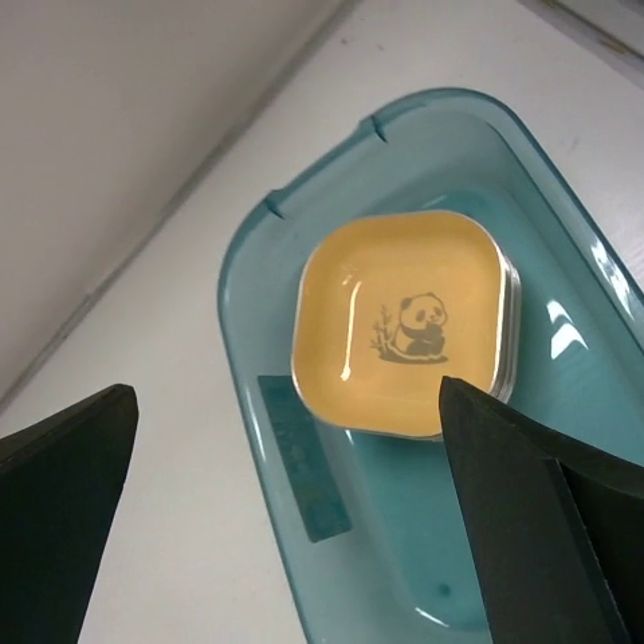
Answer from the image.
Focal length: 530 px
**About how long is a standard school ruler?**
A standard school ruler is about 30 centimetres, or 12 inches, long.

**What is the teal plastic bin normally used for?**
It is used for holding or storing things.

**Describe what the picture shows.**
A gripper with dark fingers is held over a see-through container on a white surface, with a small rounded-square item inside it.

**If you stretched a string from the teal label strip seen at (306, 458) straight to the yellow-orange plate seen at (404, 324), how long would it be in centimetres? Return JSON.**
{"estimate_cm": 12.1}

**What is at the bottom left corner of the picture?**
A dark gripper finger

**Compute the depth of the yellow-orange plate seen at (404, 324) in camera coordinates. (in centimetres) Return JSON.**
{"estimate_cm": 35.0}

